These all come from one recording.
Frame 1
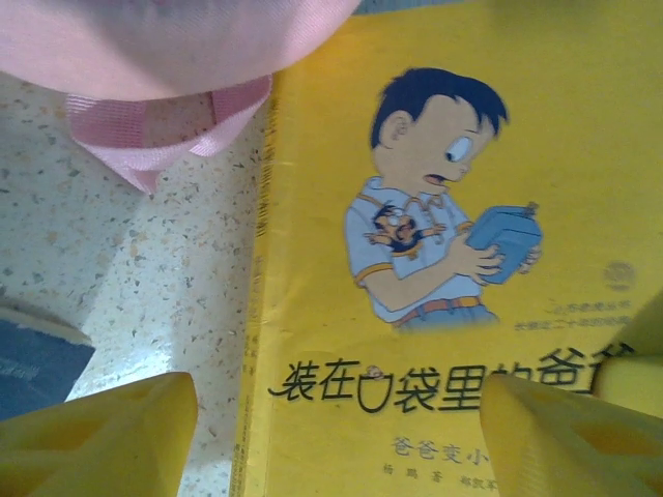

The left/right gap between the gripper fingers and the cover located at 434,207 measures 3.6 centimetres to the right.
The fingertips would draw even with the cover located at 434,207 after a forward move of 7.3 centimetres.
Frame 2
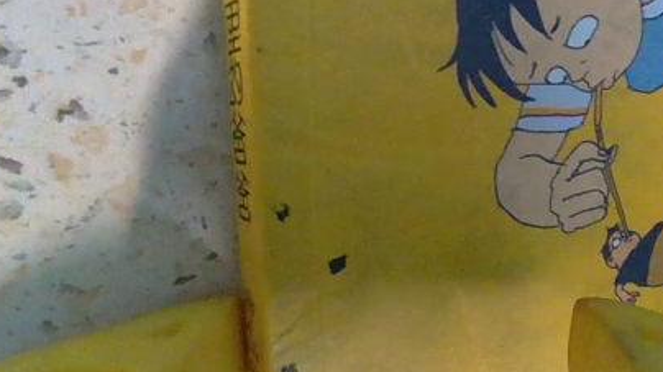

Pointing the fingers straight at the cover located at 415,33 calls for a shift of 0.1 centimetres to the right and 4.2 centimetres up.
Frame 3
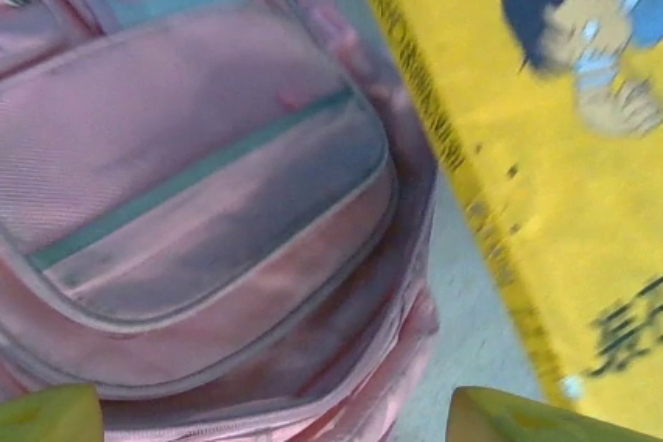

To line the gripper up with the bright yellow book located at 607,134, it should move 8.9 centimetres to the right and 1.4 centimetres up.
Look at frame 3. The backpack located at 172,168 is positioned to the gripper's left.
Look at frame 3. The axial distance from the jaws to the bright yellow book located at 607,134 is 8.6 centimetres.
